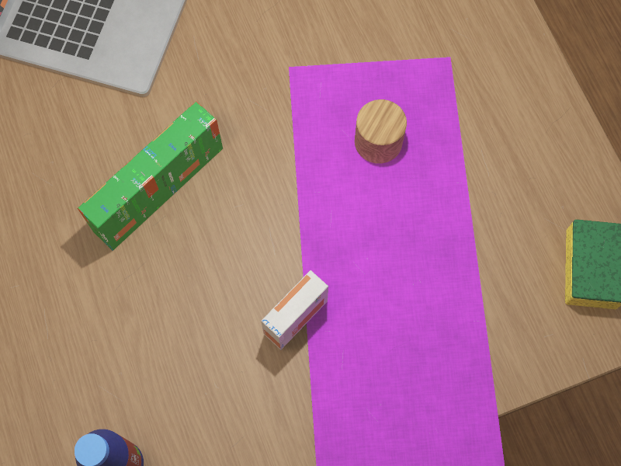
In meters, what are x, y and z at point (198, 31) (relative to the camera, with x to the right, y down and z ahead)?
(-0.143, -0.257, 1.191)

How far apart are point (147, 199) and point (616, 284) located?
539 mm

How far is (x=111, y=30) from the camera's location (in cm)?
117.8

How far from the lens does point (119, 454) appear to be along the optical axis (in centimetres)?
91.0

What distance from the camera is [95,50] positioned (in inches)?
46.02

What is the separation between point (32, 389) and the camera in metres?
1.044

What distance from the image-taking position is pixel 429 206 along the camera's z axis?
3.651ft

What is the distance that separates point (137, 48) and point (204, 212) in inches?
9.16

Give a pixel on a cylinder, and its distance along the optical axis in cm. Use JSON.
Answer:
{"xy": [379, 130], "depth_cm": 108.3}

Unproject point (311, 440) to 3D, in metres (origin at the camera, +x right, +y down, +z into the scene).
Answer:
(0.001, 0.228, 1.026)

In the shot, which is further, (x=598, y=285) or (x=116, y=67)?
(x=116, y=67)

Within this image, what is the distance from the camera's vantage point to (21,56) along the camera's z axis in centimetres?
116.6

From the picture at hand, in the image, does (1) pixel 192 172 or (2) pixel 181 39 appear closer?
(1) pixel 192 172

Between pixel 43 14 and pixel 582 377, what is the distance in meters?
0.792

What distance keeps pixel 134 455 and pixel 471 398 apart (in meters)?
0.371

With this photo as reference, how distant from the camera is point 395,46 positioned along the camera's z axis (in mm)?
1184

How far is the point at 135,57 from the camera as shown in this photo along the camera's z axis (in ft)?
3.825
